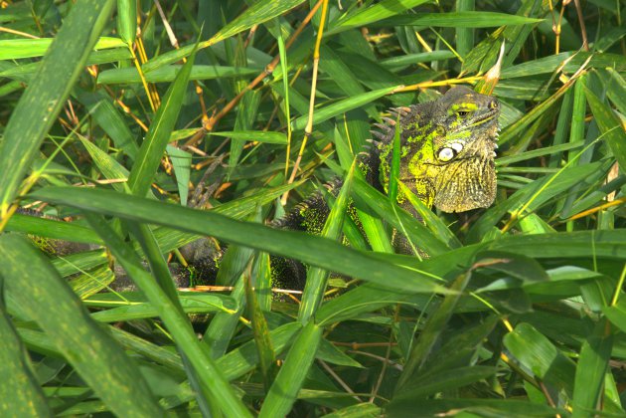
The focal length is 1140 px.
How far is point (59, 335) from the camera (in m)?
0.890
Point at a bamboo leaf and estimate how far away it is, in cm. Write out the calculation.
Pixel: (159, 133)
Edges: (134, 193), (192, 55)
Size in the image = √((192 - 134)² + (193 - 55)²) = 150 px
True size ≈ 15.0 cm
Distance = focal length × true size / size in the image = 1140 × 15.0 / 150 = 114.0 cm
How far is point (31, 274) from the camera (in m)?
0.929
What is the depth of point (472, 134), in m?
1.553
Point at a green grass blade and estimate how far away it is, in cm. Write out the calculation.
Pixel: (240, 235)
Edges: (38, 190), (443, 289)
Size in the image = √((443 - 38)² + (289 - 190)²) = 417 px
True size ≈ 33.7 cm
Distance = focal length × true size / size in the image = 1140 × 33.7 / 417 = 92.1 cm
